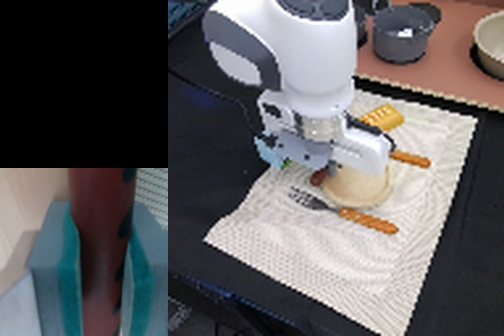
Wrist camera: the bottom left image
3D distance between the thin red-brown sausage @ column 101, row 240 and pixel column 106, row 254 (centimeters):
0.5
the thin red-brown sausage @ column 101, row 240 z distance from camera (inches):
2.3
